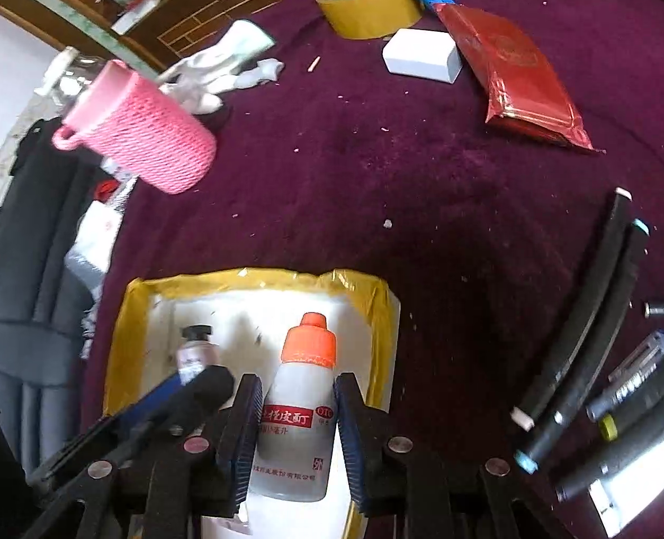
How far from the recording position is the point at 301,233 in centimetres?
21.4

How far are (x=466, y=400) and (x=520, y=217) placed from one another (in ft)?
0.336

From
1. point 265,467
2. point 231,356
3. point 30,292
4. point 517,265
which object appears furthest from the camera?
point 30,292

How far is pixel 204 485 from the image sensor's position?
59mm

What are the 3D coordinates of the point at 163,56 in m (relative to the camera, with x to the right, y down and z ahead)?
(-0.595, -0.826, 0.912)

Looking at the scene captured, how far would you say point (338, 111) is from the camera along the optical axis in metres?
0.241

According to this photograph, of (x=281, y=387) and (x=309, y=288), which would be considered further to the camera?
(x=309, y=288)

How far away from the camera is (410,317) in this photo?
168mm

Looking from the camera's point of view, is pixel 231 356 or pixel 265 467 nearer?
pixel 265 467

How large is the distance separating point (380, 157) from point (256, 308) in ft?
0.417

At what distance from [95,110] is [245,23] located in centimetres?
21.7

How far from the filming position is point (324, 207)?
0.701 ft

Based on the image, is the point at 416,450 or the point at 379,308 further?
the point at 379,308

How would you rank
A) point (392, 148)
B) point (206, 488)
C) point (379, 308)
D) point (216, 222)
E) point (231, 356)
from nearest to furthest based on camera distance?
1. point (206, 488)
2. point (379, 308)
3. point (231, 356)
4. point (392, 148)
5. point (216, 222)

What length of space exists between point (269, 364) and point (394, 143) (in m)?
0.164

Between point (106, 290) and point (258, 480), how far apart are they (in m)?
0.310

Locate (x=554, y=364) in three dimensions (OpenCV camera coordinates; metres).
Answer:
(0.103, 0.040, 0.119)

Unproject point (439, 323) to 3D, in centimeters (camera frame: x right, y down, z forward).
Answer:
(5.6, 2.7, 16.1)

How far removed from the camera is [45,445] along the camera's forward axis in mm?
593

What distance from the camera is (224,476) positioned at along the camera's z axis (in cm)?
6.3

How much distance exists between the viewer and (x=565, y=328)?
125 millimetres

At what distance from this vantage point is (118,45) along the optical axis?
908mm
